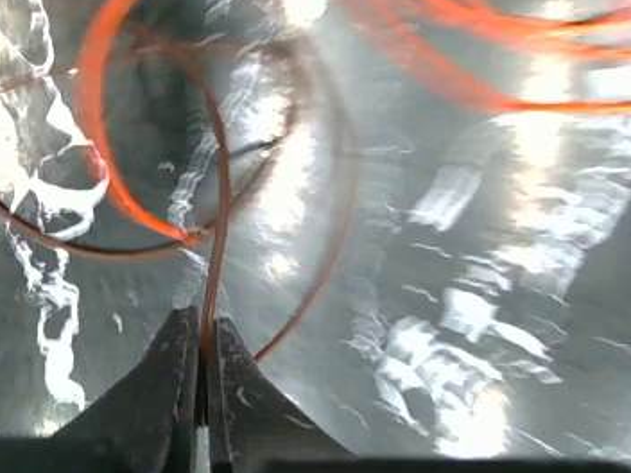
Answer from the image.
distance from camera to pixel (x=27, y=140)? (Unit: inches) 7 inches
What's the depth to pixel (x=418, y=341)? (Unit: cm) 22 centimetres
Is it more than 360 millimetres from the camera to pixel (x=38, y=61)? no
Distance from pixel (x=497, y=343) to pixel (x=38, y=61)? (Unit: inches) 6 inches
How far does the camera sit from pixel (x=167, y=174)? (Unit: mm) 182 millimetres
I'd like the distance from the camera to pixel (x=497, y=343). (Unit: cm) 23 centimetres
